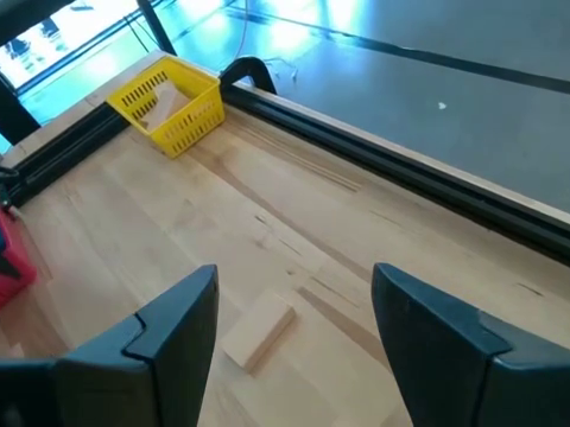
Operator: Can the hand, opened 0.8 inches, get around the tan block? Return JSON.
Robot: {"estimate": false}
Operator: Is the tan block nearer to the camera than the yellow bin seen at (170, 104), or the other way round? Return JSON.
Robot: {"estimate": "tan block"}
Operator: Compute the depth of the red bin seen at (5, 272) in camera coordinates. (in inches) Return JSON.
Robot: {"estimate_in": 16}
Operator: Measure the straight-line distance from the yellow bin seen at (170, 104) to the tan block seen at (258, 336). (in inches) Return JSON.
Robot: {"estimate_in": 12}
